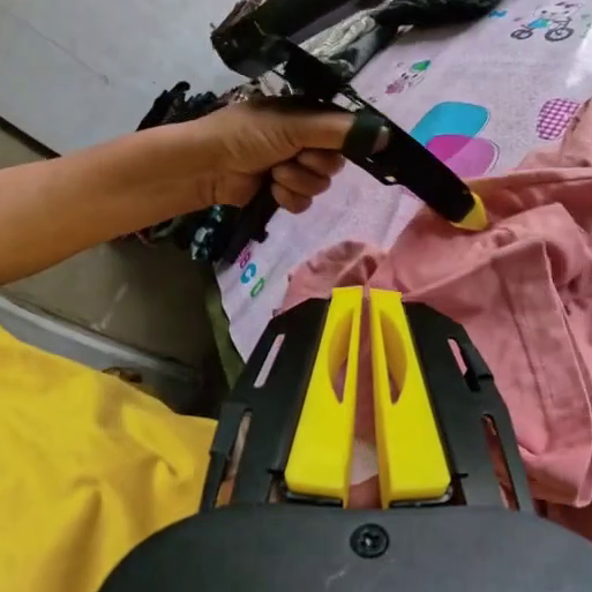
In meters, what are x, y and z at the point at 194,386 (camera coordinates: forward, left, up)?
(2.194, 0.721, -0.617)

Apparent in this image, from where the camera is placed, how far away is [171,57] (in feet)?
3.74

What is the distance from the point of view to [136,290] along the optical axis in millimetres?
1748

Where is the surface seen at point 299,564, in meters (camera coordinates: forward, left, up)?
(0.042, 0.002, -0.043)

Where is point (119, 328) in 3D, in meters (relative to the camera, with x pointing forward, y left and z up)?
(1.784, 1.041, -0.187)

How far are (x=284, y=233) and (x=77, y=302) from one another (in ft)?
5.12

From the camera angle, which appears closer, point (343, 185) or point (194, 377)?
point (343, 185)

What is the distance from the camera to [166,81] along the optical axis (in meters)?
1.19

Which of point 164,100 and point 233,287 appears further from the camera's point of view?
point 164,100

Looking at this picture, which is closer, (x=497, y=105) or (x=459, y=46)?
(x=497, y=105)

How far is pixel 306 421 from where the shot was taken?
2.82 inches

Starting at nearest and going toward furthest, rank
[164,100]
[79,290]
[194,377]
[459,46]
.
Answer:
1. [459,46]
2. [164,100]
3. [79,290]
4. [194,377]

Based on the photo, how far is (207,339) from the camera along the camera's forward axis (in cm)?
215.3

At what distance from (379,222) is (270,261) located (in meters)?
0.22

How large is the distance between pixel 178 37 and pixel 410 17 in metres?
1.04

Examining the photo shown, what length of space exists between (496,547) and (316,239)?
466 mm

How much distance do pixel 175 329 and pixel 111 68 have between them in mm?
1470

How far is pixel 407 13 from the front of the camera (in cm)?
56.4

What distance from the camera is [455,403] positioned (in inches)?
2.71

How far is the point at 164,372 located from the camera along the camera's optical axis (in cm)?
203.0

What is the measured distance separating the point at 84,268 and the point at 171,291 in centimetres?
51.3

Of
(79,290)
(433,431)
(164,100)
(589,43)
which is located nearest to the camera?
(433,431)

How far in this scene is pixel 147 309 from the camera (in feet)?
6.02
